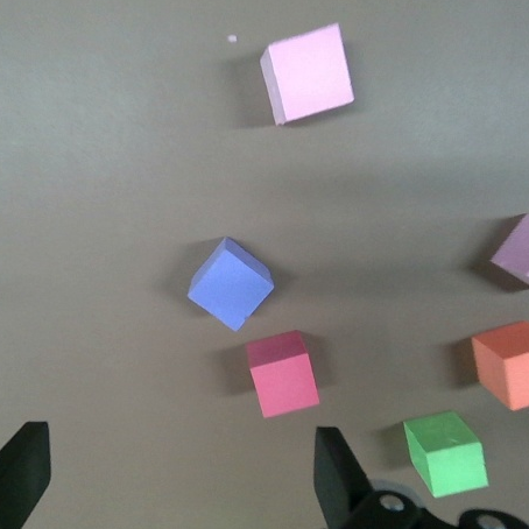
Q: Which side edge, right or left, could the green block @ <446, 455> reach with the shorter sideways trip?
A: right
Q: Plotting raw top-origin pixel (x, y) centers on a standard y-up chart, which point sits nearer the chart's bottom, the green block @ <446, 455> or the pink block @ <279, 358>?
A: the pink block
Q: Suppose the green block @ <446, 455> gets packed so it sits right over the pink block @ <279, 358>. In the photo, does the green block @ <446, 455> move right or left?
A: left
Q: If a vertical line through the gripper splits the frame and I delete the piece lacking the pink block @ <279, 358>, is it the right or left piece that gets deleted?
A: left
